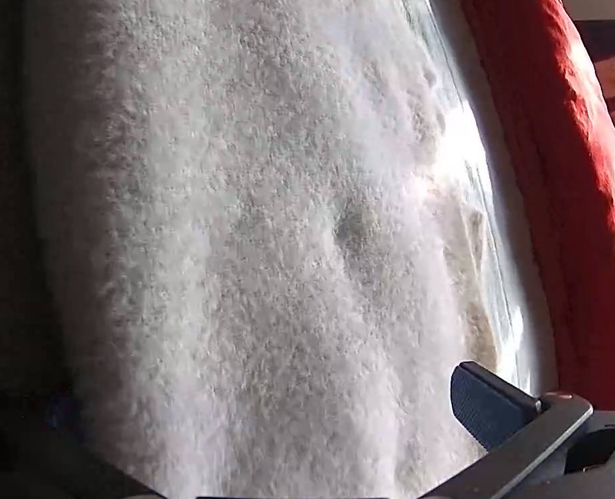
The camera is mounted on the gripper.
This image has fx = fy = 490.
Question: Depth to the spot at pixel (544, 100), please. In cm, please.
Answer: Around 58.2 centimetres.

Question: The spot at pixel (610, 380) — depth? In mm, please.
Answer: 588 millimetres, roughly.

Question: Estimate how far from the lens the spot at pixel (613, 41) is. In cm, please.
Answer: Depth: 135.3 centimetres.

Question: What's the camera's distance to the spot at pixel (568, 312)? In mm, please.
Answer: That's 613 millimetres.

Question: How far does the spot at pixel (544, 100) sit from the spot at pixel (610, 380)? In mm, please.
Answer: 393 millimetres or so.

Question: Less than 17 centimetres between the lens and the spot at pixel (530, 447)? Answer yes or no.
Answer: Yes

